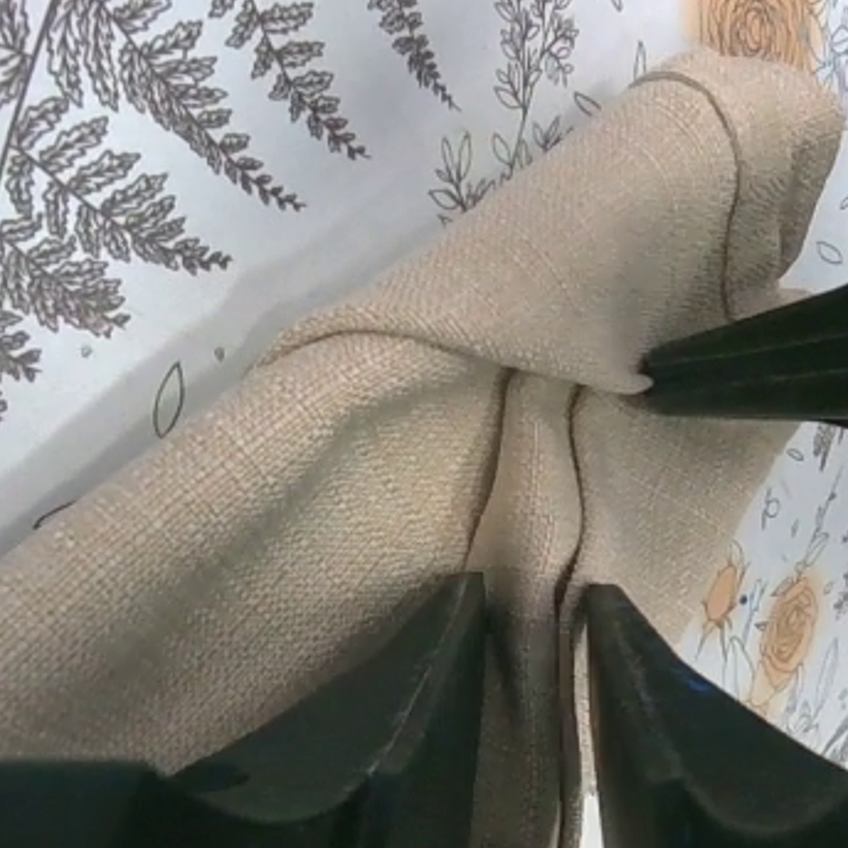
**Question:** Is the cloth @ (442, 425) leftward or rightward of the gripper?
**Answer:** Left

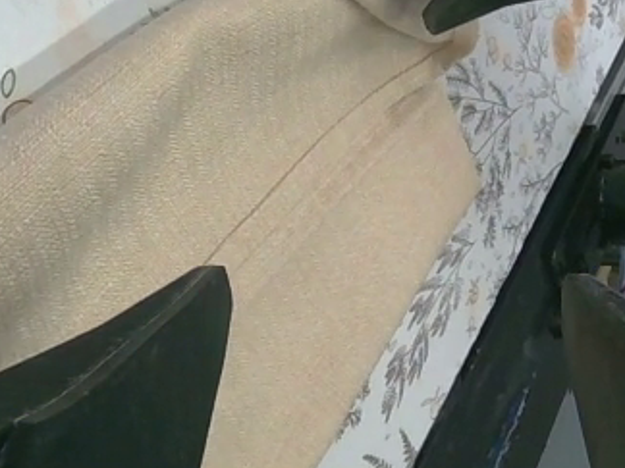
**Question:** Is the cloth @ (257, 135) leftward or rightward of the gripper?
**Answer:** Left

